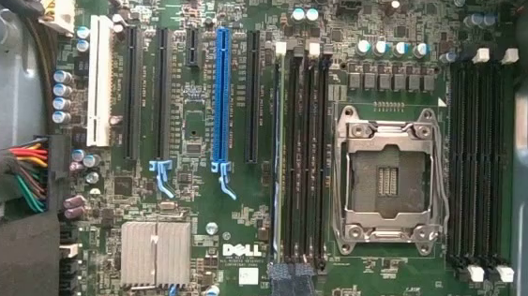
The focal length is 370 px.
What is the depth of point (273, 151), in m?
0.258
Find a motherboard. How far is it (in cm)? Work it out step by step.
Pixel: (278, 122)
Edge pixels: (71, 160), (510, 150)
Apparent size = √((510 − 71)² + (160 − 150)²) = 439 px
Actual size ≈ 30.8 cm
Depth = focal length × actual size ÷ apparent size = 370 × 30.8 ÷ 439 = 26.0 cm
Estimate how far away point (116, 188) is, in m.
0.255
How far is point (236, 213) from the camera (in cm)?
25.8
